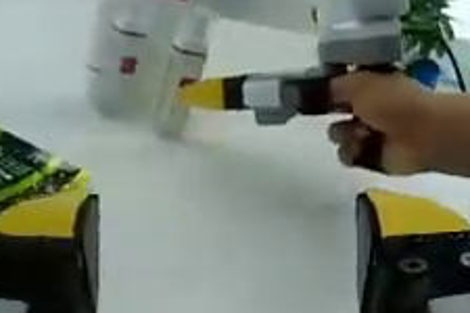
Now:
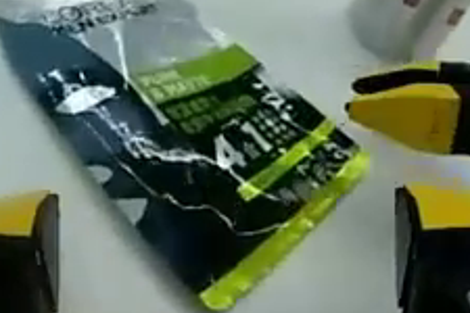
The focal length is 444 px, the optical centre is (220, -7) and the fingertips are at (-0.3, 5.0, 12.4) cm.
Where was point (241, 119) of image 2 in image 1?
out of view
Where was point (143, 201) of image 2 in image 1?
out of view
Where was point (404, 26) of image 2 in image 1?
[127, 91]
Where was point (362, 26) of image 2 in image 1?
[99, 100]
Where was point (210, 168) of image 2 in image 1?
out of view
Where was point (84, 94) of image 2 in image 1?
out of view
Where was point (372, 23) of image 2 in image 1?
[106, 96]
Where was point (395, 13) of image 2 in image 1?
[119, 83]
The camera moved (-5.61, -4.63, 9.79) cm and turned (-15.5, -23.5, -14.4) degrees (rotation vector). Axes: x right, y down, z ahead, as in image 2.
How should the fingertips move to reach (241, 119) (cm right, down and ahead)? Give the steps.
In image 1: out of view, so can't triangulate
Depth ≈ 18.5 cm
Right of the camera ≈ 0.9 cm
Down from the camera ≈ 5.4 cm
Offset = (right, down, depth) - fingertips = (0.9, 5.4, 18.5) - (-0.3, 5.0, 12.4) = (1.2, 0.4, 6.1) cm
If I closed now, would that point be between the fingertips? no
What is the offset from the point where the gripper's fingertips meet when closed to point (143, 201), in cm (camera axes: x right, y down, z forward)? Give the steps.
In image 1: out of view, so can't triangulate
Depth ≈ 13.2 cm
Right of the camera ≈ -2.5 cm
Down from the camera ≈ 6.8 cm
Offset = (right, down, depth) - fingertips = (-2.5, 6.8, 13.2) - (-0.3, 5.0, 12.4) = (-2.2, 1.8, 0.8) cm
If I closed now, would that point be between the fingertips? maybe
